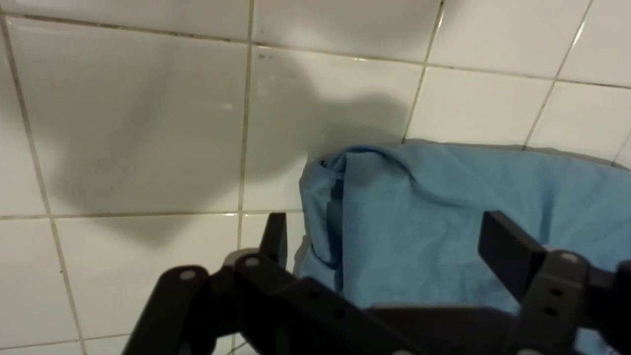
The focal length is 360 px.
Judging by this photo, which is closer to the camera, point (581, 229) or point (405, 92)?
point (405, 92)

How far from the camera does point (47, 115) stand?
19.4 cm

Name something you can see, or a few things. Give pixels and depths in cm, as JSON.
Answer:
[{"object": "cloth", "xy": [419, 237], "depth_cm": 26.2}]

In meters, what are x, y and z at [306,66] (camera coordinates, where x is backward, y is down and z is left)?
(-0.215, -0.067, 0.007)

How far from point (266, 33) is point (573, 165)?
0.821 feet

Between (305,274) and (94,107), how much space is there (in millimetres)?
177

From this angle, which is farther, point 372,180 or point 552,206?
point 552,206

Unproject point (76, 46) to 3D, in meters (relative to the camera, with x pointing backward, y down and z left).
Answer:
(-0.182, -0.067, 0.121)

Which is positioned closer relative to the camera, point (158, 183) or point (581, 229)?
point (158, 183)

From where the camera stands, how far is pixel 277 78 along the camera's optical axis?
0.703 feet

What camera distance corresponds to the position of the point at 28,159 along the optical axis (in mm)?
203

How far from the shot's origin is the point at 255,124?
0.736ft

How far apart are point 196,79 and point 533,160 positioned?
24.5 centimetres

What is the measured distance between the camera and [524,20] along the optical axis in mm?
236

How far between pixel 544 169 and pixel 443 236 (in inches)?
3.68

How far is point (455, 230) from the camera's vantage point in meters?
0.270

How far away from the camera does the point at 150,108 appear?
0.673 feet

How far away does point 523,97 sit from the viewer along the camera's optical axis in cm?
26.5
